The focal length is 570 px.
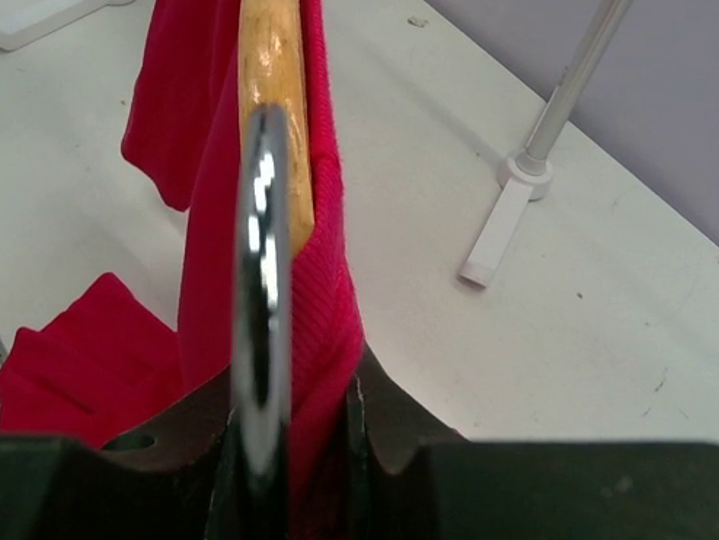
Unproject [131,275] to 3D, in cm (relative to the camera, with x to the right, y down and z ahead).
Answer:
(-20.2, 0.5, 49.6)

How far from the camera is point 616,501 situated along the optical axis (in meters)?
0.033

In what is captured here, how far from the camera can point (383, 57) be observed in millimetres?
760

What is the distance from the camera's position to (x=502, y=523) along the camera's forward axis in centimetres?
3.2

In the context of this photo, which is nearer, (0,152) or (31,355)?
(31,355)

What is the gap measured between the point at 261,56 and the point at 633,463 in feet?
0.302

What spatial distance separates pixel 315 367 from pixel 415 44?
0.770 metres

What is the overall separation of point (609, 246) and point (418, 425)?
626 millimetres

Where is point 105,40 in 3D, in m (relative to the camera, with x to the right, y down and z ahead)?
(-0.305, -0.276, 0.668)

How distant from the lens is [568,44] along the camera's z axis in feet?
2.422

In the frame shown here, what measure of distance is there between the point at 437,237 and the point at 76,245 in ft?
1.148

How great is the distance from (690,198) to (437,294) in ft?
1.211

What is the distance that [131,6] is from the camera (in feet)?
2.346

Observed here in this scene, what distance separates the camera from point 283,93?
10.3 cm

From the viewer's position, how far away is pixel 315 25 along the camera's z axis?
4.81 inches

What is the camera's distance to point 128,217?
1.741ft

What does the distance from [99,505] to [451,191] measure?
0.628 m

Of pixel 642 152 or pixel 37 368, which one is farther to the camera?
pixel 642 152

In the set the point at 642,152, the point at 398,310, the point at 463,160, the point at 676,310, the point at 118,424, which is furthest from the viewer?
the point at 642,152

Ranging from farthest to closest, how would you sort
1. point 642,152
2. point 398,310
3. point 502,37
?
point 502,37
point 642,152
point 398,310

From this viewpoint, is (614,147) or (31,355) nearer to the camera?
(31,355)

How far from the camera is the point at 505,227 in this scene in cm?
59.9

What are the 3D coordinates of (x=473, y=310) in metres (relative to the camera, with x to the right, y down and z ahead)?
(0.110, 0.039, 0.557)
